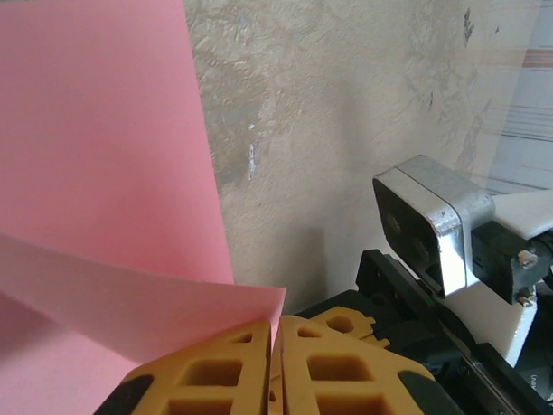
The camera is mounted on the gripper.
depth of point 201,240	115 mm
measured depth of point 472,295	146 mm
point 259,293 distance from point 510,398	108 mm
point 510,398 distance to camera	128 mm
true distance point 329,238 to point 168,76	122 mm
